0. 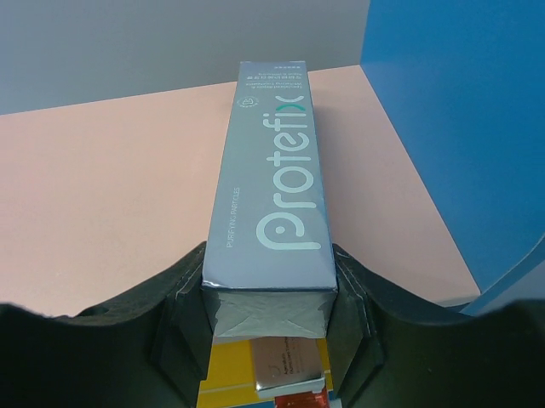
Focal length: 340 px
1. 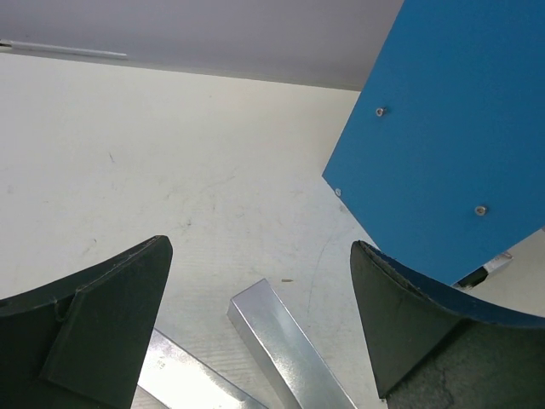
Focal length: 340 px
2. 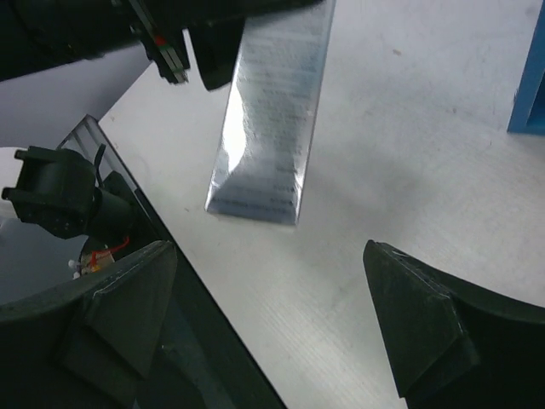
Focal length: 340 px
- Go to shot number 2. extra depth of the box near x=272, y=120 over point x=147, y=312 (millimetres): 44
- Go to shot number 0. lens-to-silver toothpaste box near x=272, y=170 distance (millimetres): 148
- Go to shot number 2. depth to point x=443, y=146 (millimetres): 319
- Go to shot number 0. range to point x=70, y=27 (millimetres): 357
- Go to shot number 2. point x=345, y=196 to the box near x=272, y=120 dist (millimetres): 197
